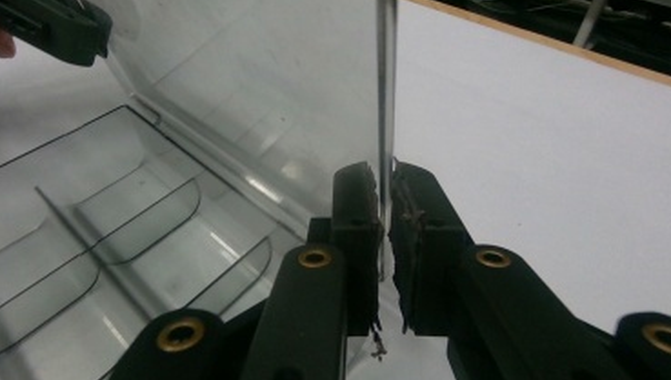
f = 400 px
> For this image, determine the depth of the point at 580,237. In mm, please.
Depth: 218 mm.
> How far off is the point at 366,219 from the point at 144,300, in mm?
Roughly 161 mm.
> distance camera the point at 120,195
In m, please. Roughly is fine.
Its depth is about 0.24 m.
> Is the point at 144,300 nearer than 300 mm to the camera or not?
yes
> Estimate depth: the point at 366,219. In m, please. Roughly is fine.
Roughly 0.08 m.
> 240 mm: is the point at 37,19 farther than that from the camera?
no
